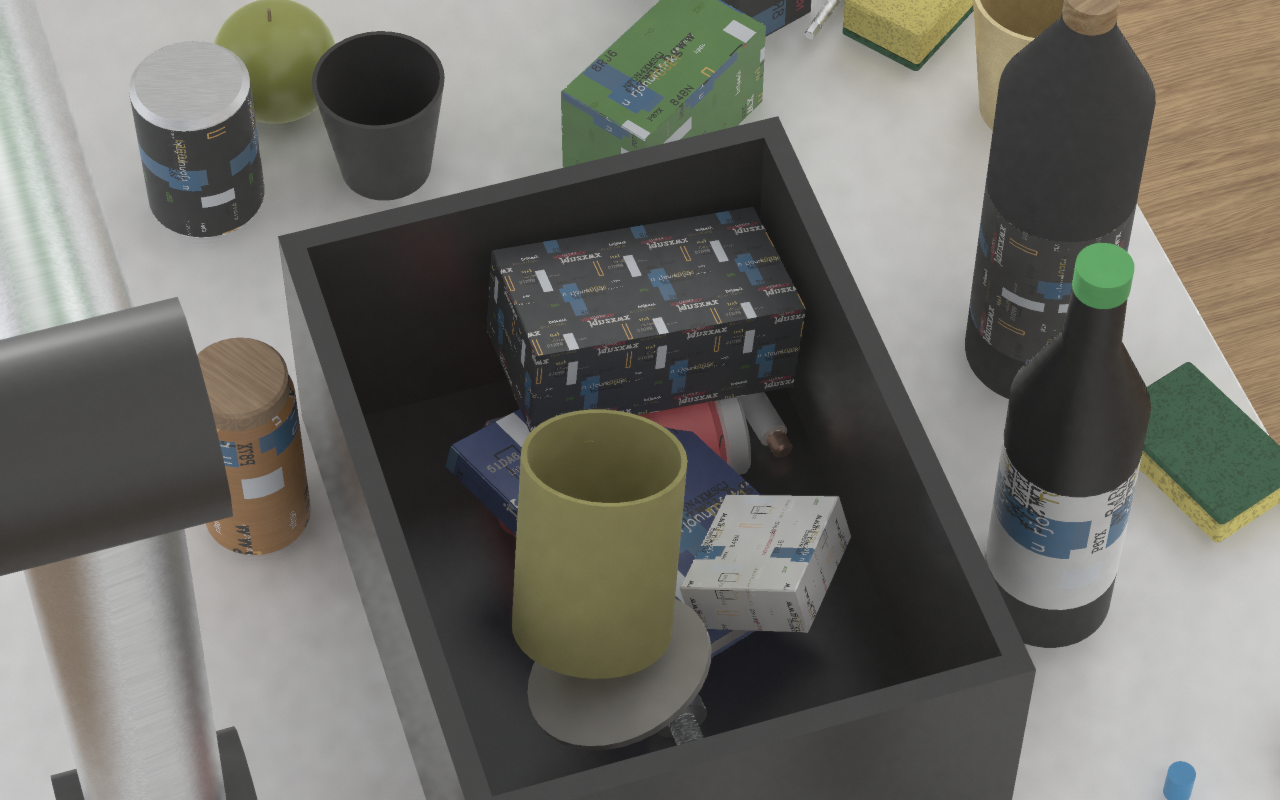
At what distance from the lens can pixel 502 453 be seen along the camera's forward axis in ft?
6.072

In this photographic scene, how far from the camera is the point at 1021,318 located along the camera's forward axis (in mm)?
1930

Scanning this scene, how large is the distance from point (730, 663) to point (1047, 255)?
0.974 ft

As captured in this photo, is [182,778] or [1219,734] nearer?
[182,778]

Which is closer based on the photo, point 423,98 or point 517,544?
point 517,544

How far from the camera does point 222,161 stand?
2013mm

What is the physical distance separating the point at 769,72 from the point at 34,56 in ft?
2.834

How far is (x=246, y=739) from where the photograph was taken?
1.846 meters

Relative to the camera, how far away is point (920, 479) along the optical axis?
1.749 meters

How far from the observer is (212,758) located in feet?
5.013

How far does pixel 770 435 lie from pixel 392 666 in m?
0.285

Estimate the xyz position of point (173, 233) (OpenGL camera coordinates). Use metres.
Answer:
(-0.296, 0.106, -2.071)

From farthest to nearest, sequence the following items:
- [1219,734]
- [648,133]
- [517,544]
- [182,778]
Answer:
1. [648,133]
2. [1219,734]
3. [517,544]
4. [182,778]

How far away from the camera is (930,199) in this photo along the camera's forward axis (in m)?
2.090

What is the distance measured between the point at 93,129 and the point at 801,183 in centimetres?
51.6

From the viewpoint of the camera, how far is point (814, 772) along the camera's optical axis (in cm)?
168.6

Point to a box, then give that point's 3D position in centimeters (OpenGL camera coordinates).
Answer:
(665, 81), at (1.6, 20.0, -205.2)

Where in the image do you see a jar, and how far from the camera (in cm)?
(257,445), 183.2 cm

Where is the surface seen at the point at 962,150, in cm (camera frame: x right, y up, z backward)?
(20.9, 16.2, -211.5)
